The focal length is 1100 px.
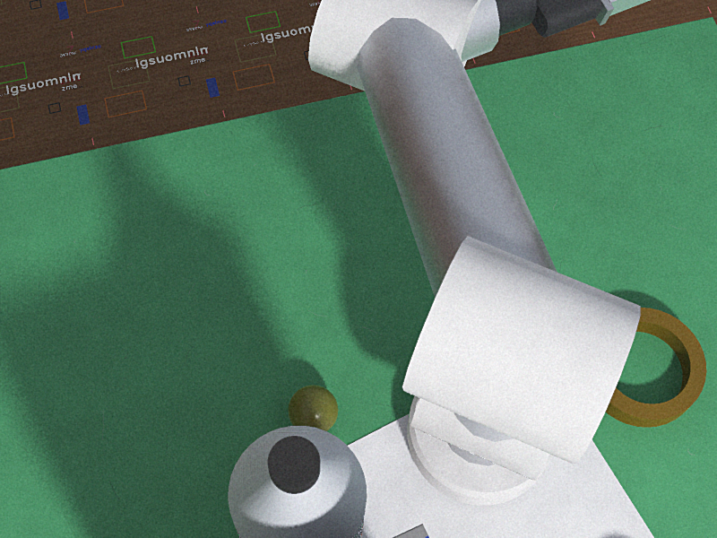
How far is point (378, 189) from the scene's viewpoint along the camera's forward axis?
1053 mm

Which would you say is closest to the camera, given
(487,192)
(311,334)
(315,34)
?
(487,192)

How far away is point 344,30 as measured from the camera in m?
0.802

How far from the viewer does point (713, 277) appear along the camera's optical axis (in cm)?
102.3

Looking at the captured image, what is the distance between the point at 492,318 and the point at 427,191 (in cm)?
12.7

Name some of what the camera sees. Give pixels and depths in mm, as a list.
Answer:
- ball (313,408): 917 mm
- bottle (298,487): 619 mm

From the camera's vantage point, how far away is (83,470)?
934mm

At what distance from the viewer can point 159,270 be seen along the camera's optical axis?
39.86 inches

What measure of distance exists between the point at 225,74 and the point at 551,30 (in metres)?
1.238

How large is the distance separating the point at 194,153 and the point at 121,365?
0.223 metres

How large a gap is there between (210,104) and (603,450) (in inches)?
48.49

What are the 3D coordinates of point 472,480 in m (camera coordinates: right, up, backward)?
(0.094, -0.173, -0.902)

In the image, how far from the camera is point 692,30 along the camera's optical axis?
113.9 cm

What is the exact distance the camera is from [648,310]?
0.981 meters

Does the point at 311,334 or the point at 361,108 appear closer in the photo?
the point at 311,334

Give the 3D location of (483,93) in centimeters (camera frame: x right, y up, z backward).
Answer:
(12.5, 17.6, -110.1)

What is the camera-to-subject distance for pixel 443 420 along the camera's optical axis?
0.826 m

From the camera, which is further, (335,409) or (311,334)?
(311,334)
